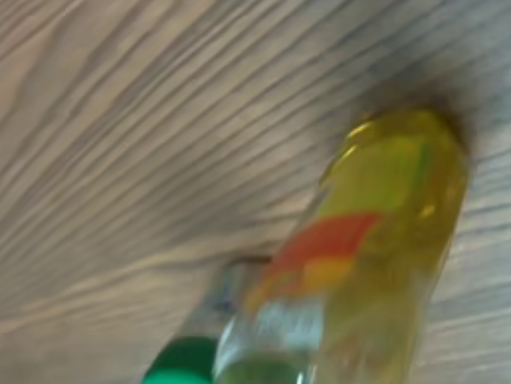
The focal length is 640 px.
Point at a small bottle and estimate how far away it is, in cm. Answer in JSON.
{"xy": [315, 347], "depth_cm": 15.3}
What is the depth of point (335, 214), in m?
0.198
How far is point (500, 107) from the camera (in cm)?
24.1
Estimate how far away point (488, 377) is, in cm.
31.9
